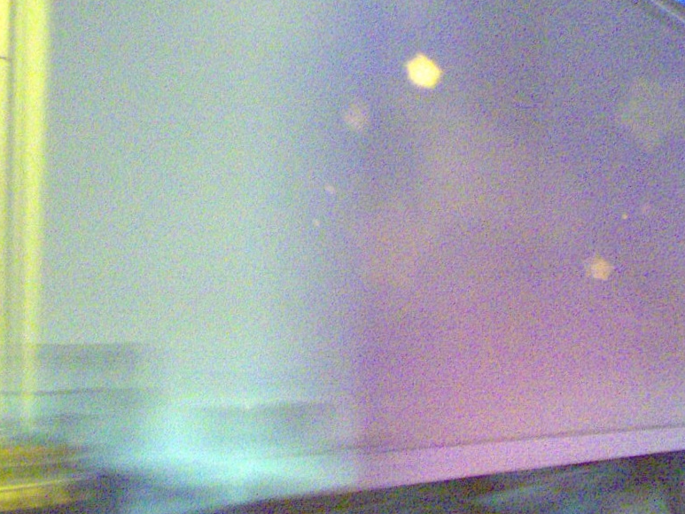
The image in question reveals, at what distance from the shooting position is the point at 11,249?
4.83m

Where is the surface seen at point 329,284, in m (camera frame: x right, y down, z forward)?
(-0.05, 0.10, 3.24)

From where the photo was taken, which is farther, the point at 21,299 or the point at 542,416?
the point at 21,299

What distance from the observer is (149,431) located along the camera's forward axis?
12.4 ft

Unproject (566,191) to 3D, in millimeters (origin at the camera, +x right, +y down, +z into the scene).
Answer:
(1106, -305, 4525)

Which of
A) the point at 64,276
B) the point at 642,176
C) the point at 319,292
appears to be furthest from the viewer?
the point at 642,176

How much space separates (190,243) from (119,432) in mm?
922

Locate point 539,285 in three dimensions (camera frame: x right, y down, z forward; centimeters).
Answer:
(93, 14, 431)

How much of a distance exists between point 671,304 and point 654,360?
0.39m

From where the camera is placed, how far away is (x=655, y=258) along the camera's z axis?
5219 millimetres

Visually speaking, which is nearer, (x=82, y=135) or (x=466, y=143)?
(x=466, y=143)

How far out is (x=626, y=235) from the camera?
4967 millimetres

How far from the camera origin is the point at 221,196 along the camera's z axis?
3.55 m

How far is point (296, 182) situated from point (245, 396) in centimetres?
82

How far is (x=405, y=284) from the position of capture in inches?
141

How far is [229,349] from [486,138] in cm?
150

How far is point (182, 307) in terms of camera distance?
12.0ft

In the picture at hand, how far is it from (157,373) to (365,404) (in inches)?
38.0

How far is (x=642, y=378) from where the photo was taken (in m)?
5.01

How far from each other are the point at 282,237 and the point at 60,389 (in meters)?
1.28

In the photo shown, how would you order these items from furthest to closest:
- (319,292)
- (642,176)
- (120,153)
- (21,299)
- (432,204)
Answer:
(642,176), (21,299), (120,153), (432,204), (319,292)

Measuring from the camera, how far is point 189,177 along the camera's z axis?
3710mm

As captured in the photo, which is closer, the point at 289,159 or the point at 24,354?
the point at 289,159
